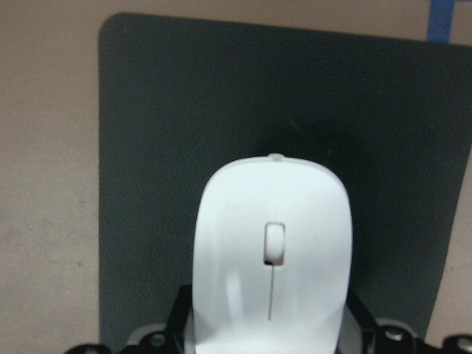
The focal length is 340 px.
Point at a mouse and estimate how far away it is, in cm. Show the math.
Pixel: (271, 251)
Endpoints: (193, 254), (351, 254)
Apparent span = 351 - 193 = 158 px
Actual span ≈ 6.3 cm
Distance = focal length · actual span / apparent span = 340 · 6.3 / 158 = 13.6 cm
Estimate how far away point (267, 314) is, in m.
0.14
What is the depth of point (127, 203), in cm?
16.1
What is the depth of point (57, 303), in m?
0.17
